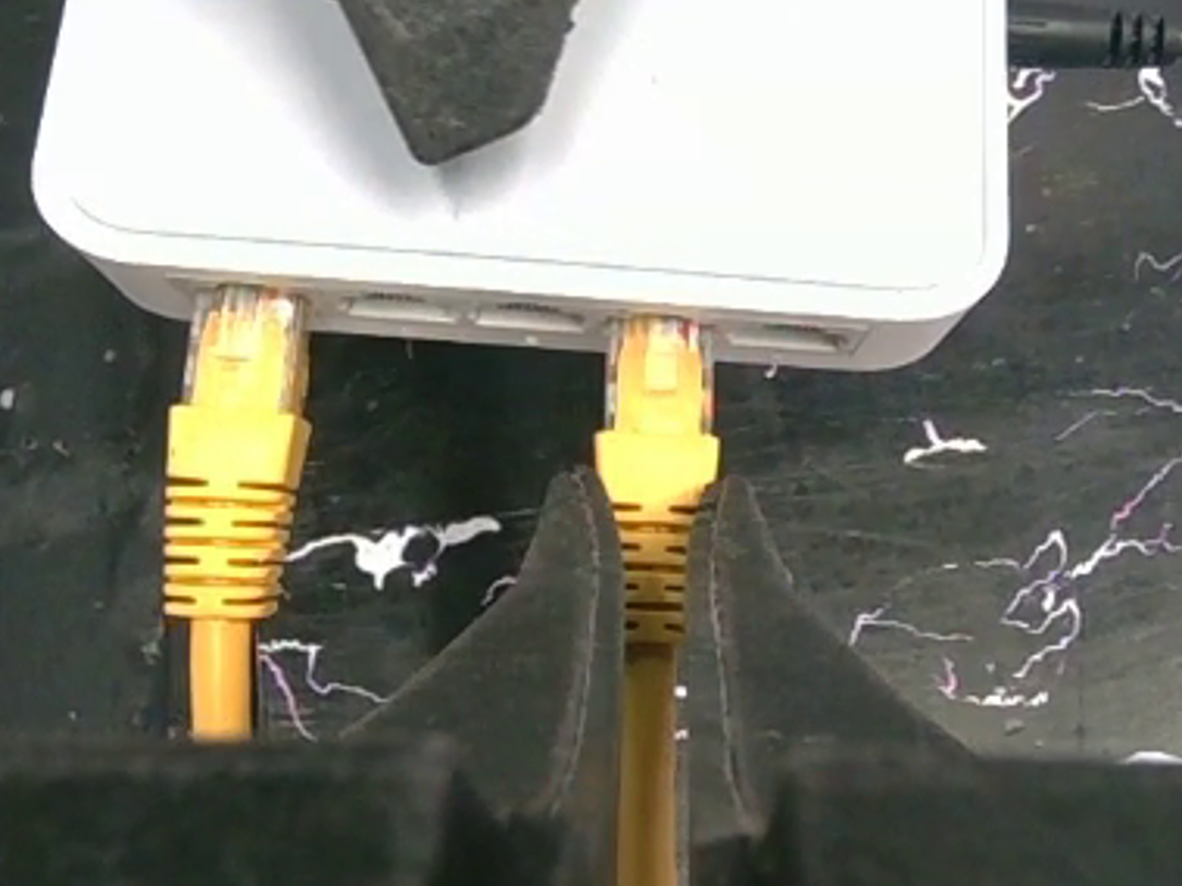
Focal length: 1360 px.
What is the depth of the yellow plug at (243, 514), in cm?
14.1
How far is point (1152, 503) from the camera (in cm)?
26.3
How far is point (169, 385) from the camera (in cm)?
26.0
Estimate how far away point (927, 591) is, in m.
0.252
